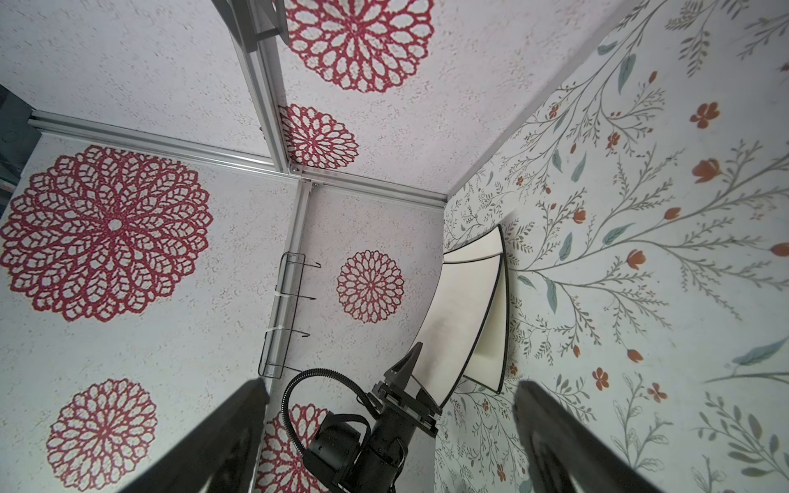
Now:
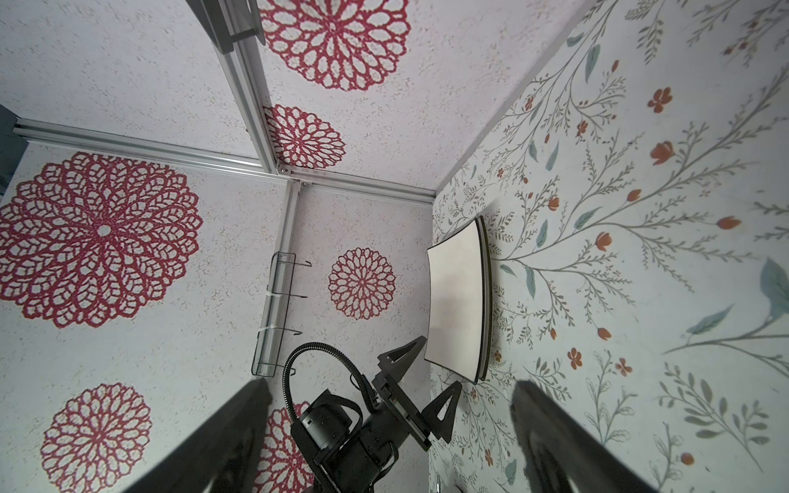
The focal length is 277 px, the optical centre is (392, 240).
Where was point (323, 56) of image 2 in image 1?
[343, 56]
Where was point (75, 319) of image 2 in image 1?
[84, 313]
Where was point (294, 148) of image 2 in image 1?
[307, 148]
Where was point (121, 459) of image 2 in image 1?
[126, 455]
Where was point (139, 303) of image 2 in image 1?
[148, 299]
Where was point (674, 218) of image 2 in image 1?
[720, 241]
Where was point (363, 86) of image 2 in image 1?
[380, 88]
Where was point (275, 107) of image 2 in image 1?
[290, 107]
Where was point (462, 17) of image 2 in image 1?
[488, 21]
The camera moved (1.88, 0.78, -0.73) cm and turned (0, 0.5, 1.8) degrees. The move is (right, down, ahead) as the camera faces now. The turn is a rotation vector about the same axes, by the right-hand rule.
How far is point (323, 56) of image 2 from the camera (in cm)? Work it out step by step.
In image 1: (343, 56)
Lens distortion: small, but non-square pixels can throw off triangulation
Depth ≈ 41.8 cm
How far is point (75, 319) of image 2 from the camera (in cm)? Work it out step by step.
In image 1: (84, 313)
Lens distortion: small
Corrected for the turn = (84, 313) rotated by (0, -0.5, -1.8) degrees = (81, 323)
Shift in x = 81 - 75 = 6 px, too small to triangulate
Depth ≈ 55.4 cm
